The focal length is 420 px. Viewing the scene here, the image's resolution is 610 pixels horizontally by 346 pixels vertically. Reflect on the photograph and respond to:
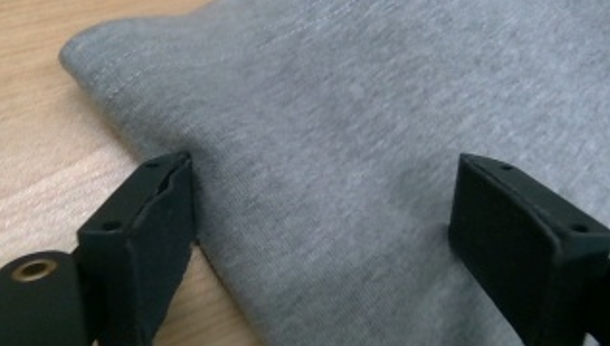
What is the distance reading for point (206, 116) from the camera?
92mm

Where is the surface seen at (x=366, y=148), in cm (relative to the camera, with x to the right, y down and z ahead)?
(1.4, -0.6, 10.0)

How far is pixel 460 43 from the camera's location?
0.387 ft

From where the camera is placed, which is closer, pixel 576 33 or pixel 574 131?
pixel 574 131

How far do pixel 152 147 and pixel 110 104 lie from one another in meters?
0.01

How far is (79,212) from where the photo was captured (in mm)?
101

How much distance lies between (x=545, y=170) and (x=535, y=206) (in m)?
0.04

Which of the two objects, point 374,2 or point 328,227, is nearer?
point 328,227

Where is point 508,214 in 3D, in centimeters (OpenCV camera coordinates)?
(3.6, 0.7, 7.6)

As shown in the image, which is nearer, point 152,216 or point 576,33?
point 152,216

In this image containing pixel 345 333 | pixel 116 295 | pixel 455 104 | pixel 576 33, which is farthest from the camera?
pixel 576 33

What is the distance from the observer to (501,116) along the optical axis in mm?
110

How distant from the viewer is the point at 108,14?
0.397 ft

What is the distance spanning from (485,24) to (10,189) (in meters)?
0.14

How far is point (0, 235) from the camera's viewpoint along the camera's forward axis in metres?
0.10

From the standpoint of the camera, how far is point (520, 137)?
10.9 cm

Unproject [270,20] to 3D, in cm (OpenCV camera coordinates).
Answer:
(-0.9, -4.2, 11.2)

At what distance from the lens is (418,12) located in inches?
4.65

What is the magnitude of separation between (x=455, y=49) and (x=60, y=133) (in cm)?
10.9

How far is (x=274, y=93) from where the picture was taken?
0.333ft

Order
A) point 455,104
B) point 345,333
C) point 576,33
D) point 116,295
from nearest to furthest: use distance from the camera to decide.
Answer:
point 116,295 < point 345,333 < point 455,104 < point 576,33

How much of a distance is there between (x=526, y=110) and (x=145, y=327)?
0.347 feet

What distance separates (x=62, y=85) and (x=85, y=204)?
35 millimetres
